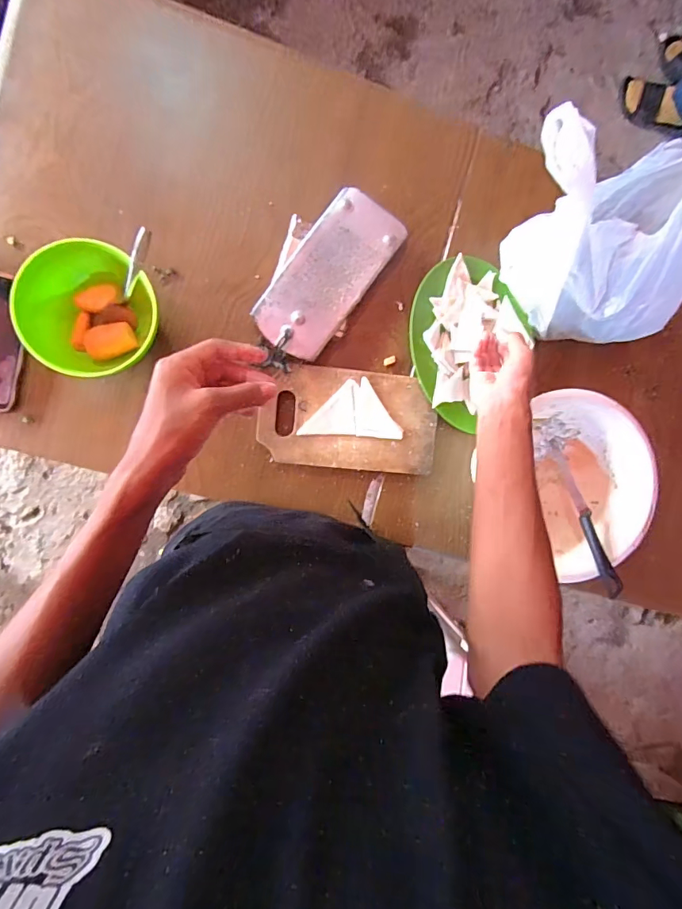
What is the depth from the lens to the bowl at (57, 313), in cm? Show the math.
Edges: (9, 308), (158, 308)
True span parallel to the image plane ≈ 18.1 cm
Span in the image = 158 - 9 = 149 px
Focal length ≈ 460 px
Depth = focal length * true span / span in the image = 460 * 18.1 / 149 = 55.9 cm
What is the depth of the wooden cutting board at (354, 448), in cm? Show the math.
Edges: (257, 412), (436, 430)
True span parallel to the image plane ≈ 25.1 cm
Span in the image = sqrt((436 - 257)^2 + (430 - 412)^2) = 180 px
Depth = focal length * true span / span in the image = 460 * 25.1 / 180 = 64.1 cm
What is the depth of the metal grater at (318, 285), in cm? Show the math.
Edges: (378, 204), (271, 346)
True span parallel to the image plane ≈ 24.2 cm
Span in the image = sqrt((378 - 271)^2 + (346 - 204)^2) = 178 px
Depth = focal length * true span / span in the image = 460 * 24.2 / 178 = 62.5 cm
